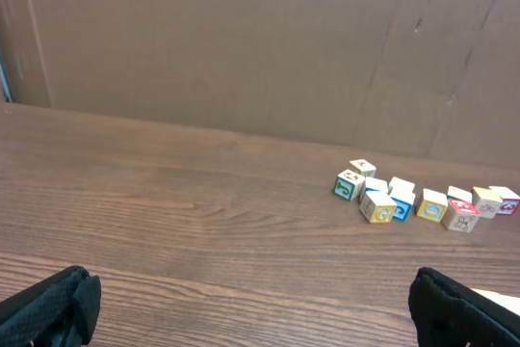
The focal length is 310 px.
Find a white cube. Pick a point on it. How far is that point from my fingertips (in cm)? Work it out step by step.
Where the fingertips would meet: at (240, 285), depth ≈ 9.5 cm
White cube: at (361, 167), depth ≈ 47.7 cm
Ahead = object depth - fingertip depth = 47.7 - 9.5 = 38.2 cm
Right of the fingertips ≈ 18.1 cm
Down from the fingertips ≈ -4.5 cm
Distance = sqrt(ahead^2 + right^2 + down^2) = sqrt(38.2^2 + 18.1^2 + (-4.5)^2) = 42.5 cm
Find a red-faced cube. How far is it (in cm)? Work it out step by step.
Position in the image: (513, 200)
Edge pixels: (505, 187), (505, 214)
Span in pixels = 214 - 187 = 27 px
Physical span ≈ 4.0 cm
Distance from the camera = focal length * physical span / span in pixels = 310 * 4.0 / 27 = 45.9 cm
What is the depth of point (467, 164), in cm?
60.2
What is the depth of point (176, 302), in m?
0.28
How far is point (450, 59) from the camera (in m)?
0.52
